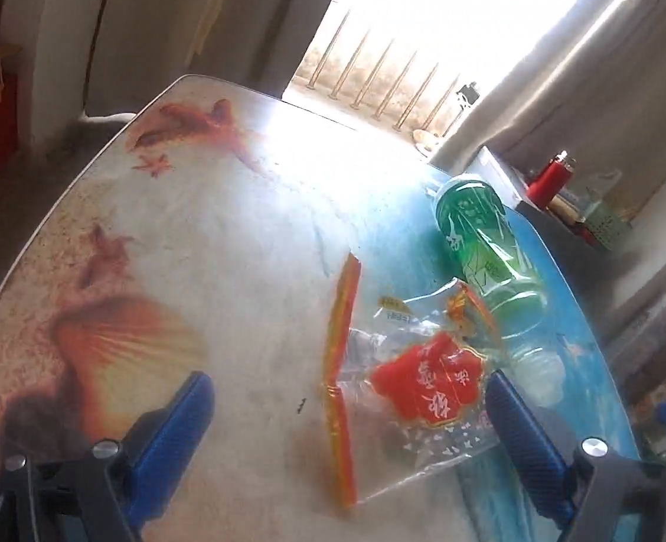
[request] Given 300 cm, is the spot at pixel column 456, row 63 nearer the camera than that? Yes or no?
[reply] Yes
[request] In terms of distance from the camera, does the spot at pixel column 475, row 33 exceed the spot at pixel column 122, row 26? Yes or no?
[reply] Yes
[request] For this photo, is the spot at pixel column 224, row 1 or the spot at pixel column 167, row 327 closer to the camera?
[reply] The spot at pixel column 167, row 327
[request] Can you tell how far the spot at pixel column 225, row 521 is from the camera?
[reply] 12.4 cm
